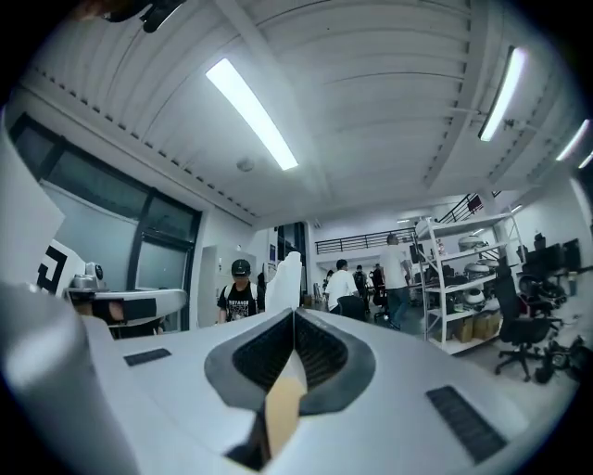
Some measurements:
<question>I wonder if point column 234, row 128 is further away from the camera than point column 384, row 196.</question>
<answer>No.</answer>
<question>the camera and point column 341, row 139 less than 8 ft apart?</question>
<answer>Yes.</answer>
<question>Between point column 273, row 177 and point column 284, row 131, which is at greater depth?</question>
<answer>point column 273, row 177</answer>
<question>Can you see whether point column 220, row 119 or point column 191, row 292 is farther from the camera?</question>
<answer>point column 191, row 292</answer>
